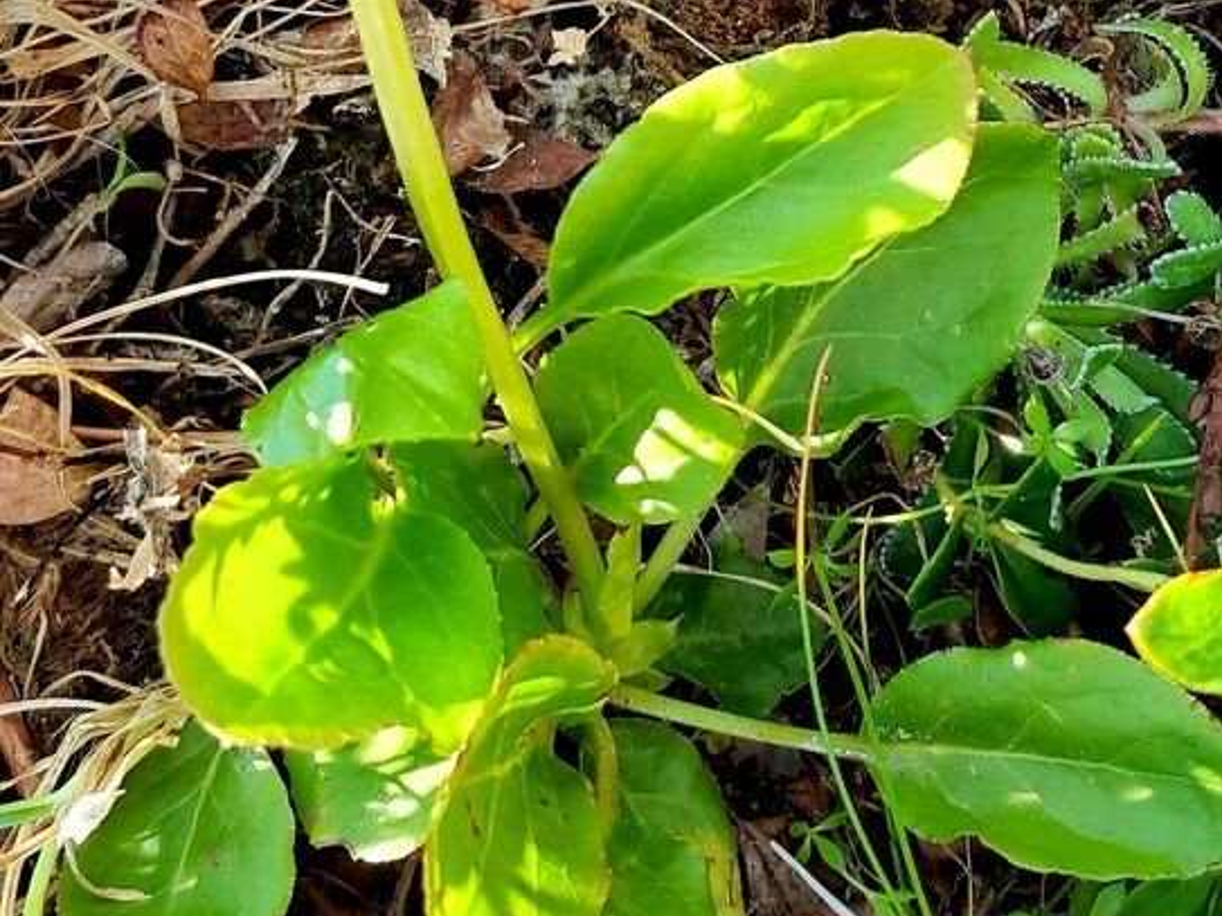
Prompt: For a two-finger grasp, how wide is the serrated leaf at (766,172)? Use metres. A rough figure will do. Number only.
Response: 0.02

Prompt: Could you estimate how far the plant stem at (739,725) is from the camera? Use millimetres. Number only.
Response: 255

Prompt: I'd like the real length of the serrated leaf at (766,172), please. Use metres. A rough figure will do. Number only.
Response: 0.04

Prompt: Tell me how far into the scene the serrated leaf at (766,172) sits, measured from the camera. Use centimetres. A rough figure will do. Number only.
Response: 24

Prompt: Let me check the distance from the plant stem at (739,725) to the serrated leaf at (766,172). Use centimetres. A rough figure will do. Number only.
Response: 5

